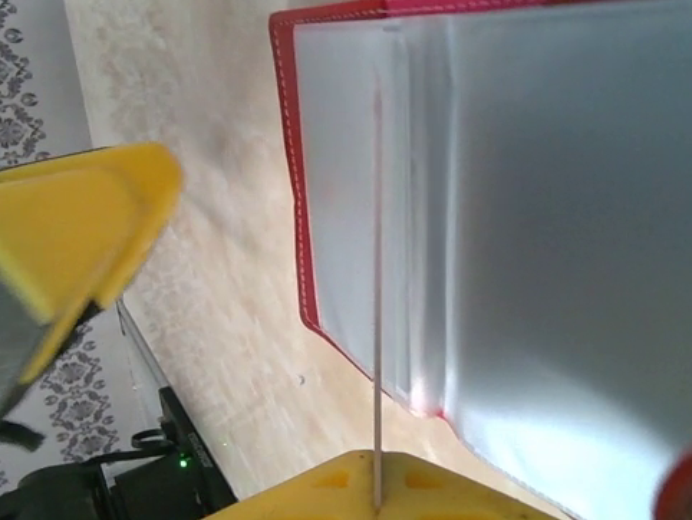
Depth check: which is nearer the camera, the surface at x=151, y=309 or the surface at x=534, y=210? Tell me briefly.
The surface at x=534, y=210.

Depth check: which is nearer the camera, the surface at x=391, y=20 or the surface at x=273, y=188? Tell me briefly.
The surface at x=391, y=20.

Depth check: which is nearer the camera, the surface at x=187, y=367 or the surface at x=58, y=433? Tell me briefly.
The surface at x=187, y=367.

